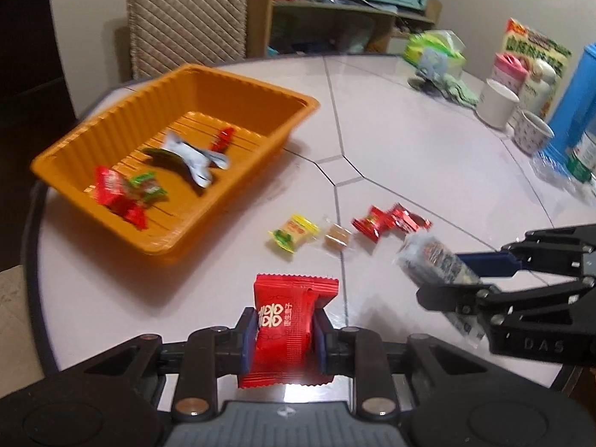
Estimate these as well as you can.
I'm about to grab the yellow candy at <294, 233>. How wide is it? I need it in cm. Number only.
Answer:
2.6
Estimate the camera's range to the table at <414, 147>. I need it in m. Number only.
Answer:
0.450
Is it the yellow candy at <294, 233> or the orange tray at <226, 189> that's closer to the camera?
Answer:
orange tray
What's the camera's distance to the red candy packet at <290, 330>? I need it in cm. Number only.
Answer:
14.3
